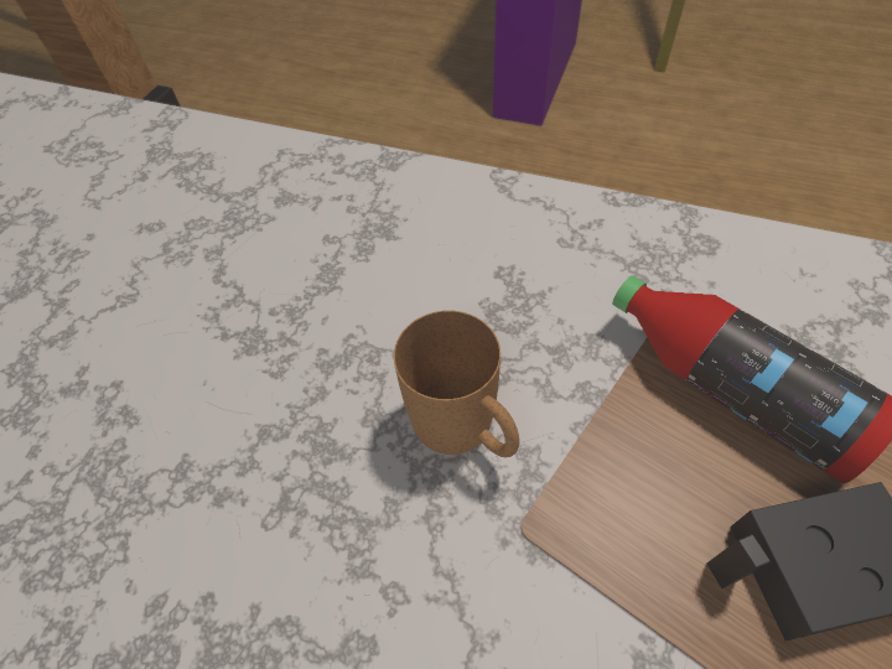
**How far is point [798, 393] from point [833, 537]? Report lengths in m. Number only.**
0.09

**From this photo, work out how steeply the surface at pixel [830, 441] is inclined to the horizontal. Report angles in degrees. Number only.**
63

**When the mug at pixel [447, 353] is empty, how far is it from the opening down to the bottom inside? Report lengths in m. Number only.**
0.09

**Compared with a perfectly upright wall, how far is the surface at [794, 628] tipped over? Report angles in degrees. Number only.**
0

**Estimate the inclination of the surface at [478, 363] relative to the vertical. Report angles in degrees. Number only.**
3

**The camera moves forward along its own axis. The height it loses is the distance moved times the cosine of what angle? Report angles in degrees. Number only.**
35

